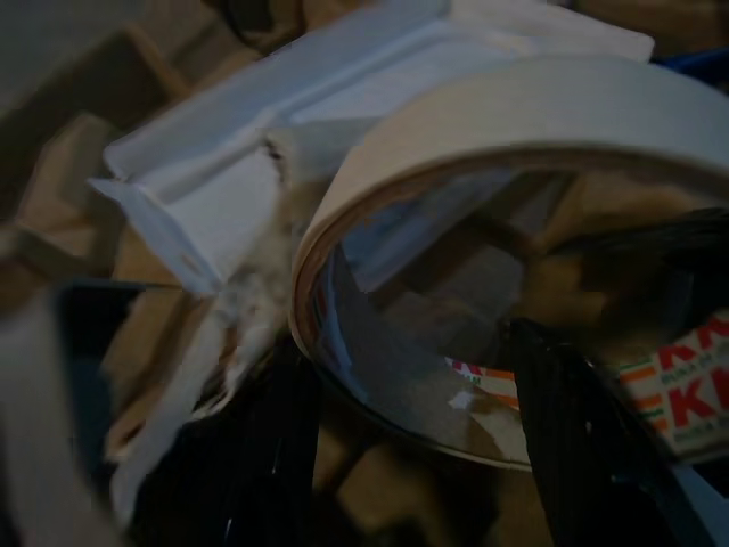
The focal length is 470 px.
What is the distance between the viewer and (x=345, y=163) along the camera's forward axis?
0.237 ft

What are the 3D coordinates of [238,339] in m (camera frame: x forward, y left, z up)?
(0.082, 0.023, -0.012)

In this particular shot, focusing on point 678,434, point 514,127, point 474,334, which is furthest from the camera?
point 474,334

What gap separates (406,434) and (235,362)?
1.79 inches

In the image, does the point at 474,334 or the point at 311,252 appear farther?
the point at 474,334

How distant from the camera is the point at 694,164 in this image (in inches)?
2.23

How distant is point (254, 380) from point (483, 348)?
0.06 m

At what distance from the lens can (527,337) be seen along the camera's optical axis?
90mm

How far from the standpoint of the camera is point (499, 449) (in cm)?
10.3

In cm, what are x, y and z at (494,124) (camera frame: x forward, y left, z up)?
(6.1, -1.7, 1.9)

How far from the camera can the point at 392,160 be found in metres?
0.06

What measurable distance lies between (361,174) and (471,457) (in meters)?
0.07

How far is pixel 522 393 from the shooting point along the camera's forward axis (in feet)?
0.29

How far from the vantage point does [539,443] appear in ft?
0.27

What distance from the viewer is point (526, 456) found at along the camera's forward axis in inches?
3.96

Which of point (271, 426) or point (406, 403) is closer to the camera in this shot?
point (271, 426)

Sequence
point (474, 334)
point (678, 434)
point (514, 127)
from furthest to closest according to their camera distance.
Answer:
point (474, 334) → point (678, 434) → point (514, 127)

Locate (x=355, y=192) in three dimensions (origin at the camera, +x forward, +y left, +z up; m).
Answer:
(0.064, 0.002, 0.011)

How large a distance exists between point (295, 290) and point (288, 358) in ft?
0.04

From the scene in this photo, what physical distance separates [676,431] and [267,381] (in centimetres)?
7.4

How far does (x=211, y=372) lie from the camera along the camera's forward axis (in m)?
0.08

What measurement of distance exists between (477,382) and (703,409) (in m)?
0.05

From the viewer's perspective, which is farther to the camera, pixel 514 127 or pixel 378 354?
pixel 378 354
